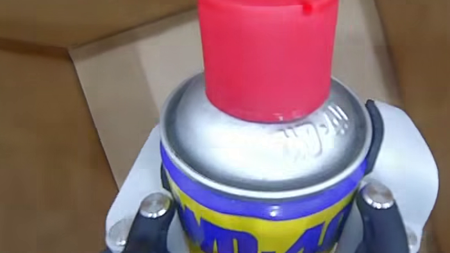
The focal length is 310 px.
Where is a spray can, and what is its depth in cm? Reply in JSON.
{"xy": [264, 141], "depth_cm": 7.4}
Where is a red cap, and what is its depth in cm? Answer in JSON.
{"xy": [266, 18], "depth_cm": 5.8}
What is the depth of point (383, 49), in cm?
20.9
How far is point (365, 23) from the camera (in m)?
0.206
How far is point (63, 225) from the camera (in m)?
0.165
